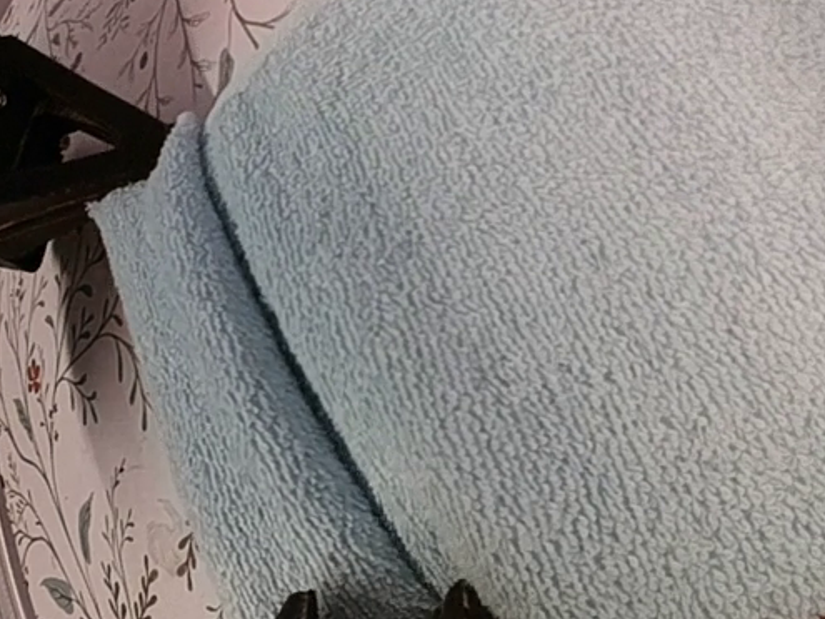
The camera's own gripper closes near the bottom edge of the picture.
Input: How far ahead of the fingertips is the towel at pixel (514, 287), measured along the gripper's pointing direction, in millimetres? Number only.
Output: 26
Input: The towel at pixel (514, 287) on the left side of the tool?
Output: No
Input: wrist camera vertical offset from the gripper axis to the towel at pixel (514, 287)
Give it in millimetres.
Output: up 52
